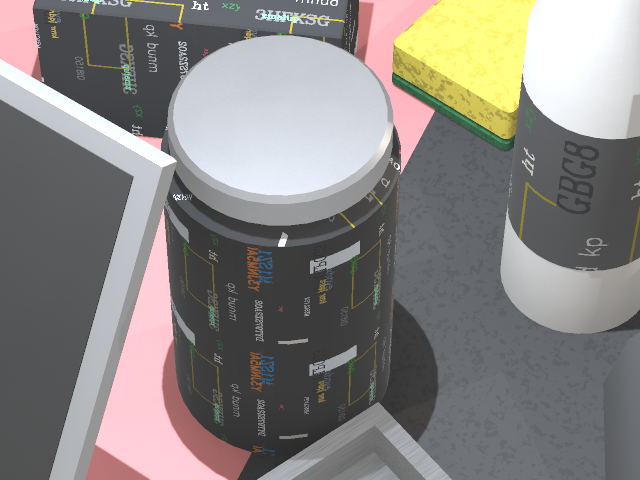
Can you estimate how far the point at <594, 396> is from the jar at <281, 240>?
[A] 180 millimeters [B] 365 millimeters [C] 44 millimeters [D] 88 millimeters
A
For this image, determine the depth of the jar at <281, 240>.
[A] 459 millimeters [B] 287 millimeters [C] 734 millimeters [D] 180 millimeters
C
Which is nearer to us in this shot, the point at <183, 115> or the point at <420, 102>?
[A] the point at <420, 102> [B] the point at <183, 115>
B
